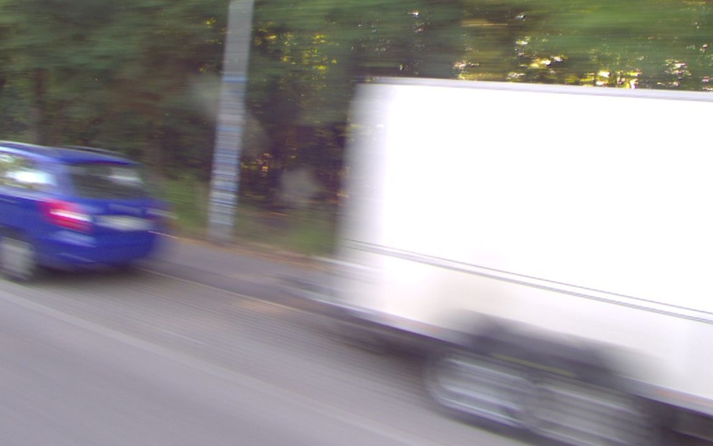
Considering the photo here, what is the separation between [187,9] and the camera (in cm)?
1141

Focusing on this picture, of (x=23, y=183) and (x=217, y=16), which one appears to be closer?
(x=23, y=183)

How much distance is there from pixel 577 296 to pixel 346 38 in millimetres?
4920

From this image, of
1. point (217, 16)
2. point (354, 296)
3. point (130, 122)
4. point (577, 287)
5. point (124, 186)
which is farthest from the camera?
point (130, 122)

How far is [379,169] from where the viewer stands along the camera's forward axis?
534 centimetres

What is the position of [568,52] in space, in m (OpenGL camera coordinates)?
(2.08, 1.61, -6.39)

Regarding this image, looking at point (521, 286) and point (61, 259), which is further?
point (61, 259)

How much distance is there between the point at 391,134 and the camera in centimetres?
527

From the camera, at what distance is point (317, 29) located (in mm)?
9214

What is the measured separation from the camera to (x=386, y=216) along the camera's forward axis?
5.35 metres

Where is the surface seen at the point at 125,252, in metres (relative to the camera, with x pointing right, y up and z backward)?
(-2.63, -0.33, -7.72)

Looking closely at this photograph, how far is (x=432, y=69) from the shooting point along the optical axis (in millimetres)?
9798

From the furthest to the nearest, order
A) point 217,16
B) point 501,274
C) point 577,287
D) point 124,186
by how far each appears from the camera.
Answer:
point 217,16 → point 124,186 → point 501,274 → point 577,287

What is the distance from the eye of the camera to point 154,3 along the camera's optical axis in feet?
38.6

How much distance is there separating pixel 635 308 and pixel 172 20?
9639 mm

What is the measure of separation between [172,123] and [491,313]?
35.3ft

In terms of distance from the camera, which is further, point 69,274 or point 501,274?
point 69,274

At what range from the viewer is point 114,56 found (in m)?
13.2

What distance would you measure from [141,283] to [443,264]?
464 centimetres

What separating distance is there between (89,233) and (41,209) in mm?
558

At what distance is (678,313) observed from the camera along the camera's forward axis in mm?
4153

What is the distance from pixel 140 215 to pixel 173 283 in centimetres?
104

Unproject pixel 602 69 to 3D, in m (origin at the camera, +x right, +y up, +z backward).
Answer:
(2.33, 1.39, -6.18)
